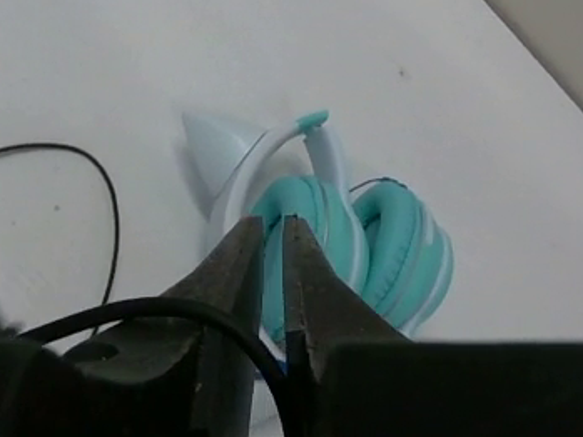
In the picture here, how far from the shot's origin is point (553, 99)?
22.60 inches

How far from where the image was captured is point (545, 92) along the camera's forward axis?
0.572 meters

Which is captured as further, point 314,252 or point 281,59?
point 281,59

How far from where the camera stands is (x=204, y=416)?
0.090 metres

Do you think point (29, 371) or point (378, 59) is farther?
point (378, 59)

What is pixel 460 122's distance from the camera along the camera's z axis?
0.512 metres

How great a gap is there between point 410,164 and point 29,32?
0.269 metres

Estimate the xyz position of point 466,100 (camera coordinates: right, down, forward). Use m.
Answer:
(0.142, -0.096, 0.523)

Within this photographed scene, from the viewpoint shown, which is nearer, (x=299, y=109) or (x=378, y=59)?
(x=299, y=109)

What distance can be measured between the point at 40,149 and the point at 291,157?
0.150 meters

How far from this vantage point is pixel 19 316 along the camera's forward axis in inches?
12.97

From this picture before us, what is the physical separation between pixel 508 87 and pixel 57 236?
0.389 meters

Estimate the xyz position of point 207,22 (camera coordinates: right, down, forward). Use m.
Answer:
(-0.057, -0.133, 0.434)

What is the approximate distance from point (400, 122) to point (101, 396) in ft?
1.485

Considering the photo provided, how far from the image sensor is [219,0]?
44.4 centimetres

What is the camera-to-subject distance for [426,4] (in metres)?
0.539

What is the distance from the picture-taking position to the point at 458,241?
472 millimetres

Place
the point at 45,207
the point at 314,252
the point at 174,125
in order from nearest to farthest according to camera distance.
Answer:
the point at 314,252 → the point at 45,207 → the point at 174,125

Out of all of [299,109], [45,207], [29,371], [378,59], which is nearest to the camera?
[29,371]

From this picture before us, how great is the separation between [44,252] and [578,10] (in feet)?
1.504

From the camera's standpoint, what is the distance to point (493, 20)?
22.51 inches

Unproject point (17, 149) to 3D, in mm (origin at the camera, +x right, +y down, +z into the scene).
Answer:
(-148, -38, 352)

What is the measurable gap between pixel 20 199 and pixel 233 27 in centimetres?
18.5
